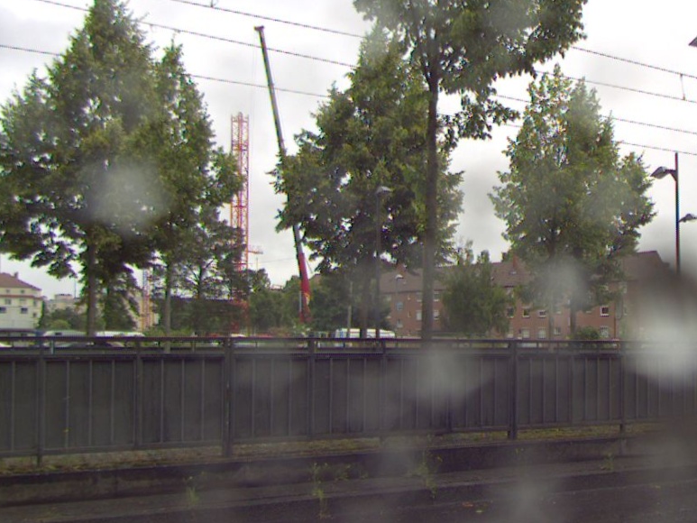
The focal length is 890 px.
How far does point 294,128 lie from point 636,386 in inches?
1047

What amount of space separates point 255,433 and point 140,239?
81.5 ft

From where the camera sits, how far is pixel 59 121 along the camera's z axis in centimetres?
2894

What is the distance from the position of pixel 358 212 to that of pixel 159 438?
25.0 metres

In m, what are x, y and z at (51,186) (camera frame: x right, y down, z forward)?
(-9.23, -2.24, 29.40)

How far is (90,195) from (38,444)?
22885 millimetres

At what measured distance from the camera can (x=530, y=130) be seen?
2243cm

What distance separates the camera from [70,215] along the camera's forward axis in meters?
29.6

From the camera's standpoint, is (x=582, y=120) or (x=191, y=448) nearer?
(x=191, y=448)

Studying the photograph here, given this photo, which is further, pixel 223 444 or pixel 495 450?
pixel 495 450

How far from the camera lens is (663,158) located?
26387mm

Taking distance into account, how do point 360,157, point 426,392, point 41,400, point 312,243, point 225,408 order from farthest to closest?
point 312,243
point 360,157
point 426,392
point 225,408
point 41,400

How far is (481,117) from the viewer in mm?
9350

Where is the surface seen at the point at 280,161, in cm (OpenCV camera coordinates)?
(-238, -349, 3328)

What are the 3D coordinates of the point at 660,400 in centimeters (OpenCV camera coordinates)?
(344, 147, 941)

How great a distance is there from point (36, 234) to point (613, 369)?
24159mm

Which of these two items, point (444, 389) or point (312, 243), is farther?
point (312, 243)

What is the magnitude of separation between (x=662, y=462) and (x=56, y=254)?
24.1 metres

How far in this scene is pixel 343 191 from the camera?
33200mm

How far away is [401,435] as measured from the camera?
26.2 ft

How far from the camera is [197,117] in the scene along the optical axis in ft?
63.7

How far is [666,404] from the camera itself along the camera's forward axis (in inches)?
371

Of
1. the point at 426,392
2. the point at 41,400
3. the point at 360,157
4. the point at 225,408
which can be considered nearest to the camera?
the point at 41,400
